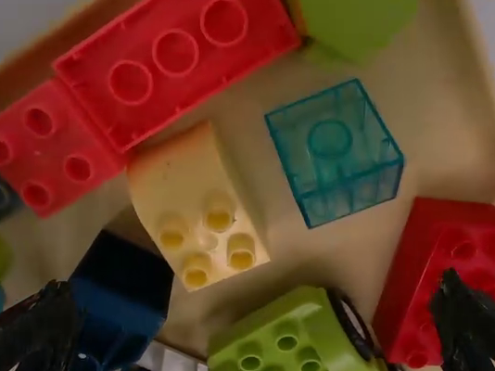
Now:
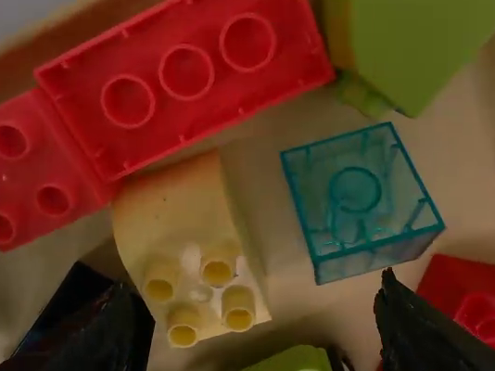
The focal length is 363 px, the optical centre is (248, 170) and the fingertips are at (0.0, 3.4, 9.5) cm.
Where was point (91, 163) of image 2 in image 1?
[105, 137]
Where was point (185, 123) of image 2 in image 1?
[179, 96]
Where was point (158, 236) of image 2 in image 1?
[167, 196]
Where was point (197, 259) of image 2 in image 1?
[201, 211]
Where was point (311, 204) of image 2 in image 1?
[294, 155]
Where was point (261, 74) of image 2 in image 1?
[238, 47]
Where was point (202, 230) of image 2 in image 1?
[202, 187]
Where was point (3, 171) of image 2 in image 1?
[36, 147]
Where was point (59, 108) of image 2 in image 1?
[75, 92]
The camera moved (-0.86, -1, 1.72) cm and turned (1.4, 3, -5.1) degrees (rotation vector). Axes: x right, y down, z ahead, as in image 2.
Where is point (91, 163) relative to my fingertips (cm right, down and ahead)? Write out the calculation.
Match in image 1: (105, 137)
Lens distortion: small
Corrected for the turn = (105, 137) rotated by (-1.4, -3, 5.1) degrees = (86, 132)
Shift in y = 132 - 163 = -31 px
Pixels from centre = 132 - 170 = -38 px
Depth = (focal length · move down - pixels from centre · move ahead) / shift = (363 · (-1) - (-38) · 1.72) / (-31) = (-363 - (-65.36)) / (-31) = -297.64 / (-31) = 9.6 cm
Right of the camera = (x - centre x) · depth / focal length = (91 - 248) · 9.6 / 363 = -4.2 cm
Down from the camera = (y - centre y) · depth / focal length = (163 - 170) · 9.6 / 363 = -0.2 cm
From the fingertips = (right, down, depth) - fingertips = (-4.2, -0.2, 9.6) - (0.0, 3.4, 9.5) = (-4.2, -3.6, 0.1) cm
Would the fingertips close on that exact spot? no
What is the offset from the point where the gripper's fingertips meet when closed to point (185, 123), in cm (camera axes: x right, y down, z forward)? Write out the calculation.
Match in image 1: (179, 96)
Lens distortion: small
Corrected for the turn = (179, 96) rotated by (-1.4, -3, 5.1) degrees = (166, 98)
Shift in y = 98 - 123 = -25 px
Pixels from centre = 98 - 170 = -72 px
Depth = (focal length · move down - pixels from centre · move ahead) / shift = (363 · (-1) - (-72) · 1.72) / (-25) = (-363 - (-123.84)) / (-25) = -239.16 / (-25) = 9.6 cm
Right of the camera = (x - centre x) · depth / focal length = (185 - 248) · 9.6 / 363 = -1.7 cm
Down from the camera = (y - centre y) · depth / focal length = (123 - 170) · 9.6 / 363 = -1.2 cm
From the fingertips = (right, down, depth) - fingertips = (-1.7, -1.2, 9.6) - (0.0, 3.4, 9.5) = (-1.7, -4.6, 0.1) cm
Would the fingertips close on that exact spot? no
